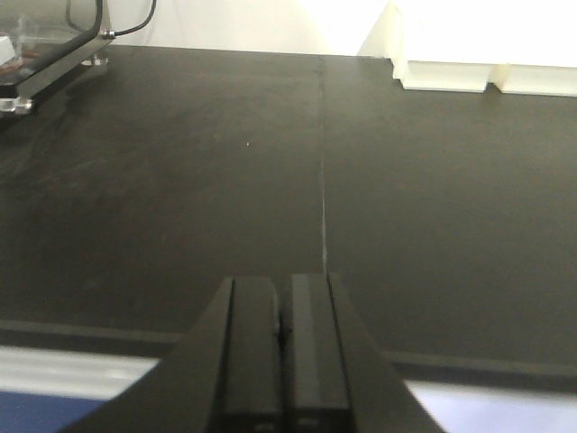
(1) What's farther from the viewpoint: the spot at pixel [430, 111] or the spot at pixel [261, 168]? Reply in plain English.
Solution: For the spot at pixel [430, 111] versus the spot at pixel [261, 168], the deeper object is the spot at pixel [430, 111].
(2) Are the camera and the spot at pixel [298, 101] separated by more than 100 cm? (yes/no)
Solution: no
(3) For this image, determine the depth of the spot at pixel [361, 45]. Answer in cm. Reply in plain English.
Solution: Relative to the camera, the spot at pixel [361, 45] sits at a depth of 90.7 cm.
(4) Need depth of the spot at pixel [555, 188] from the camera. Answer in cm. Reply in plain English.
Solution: The photo places the spot at pixel [555, 188] at a depth of 48.4 cm.
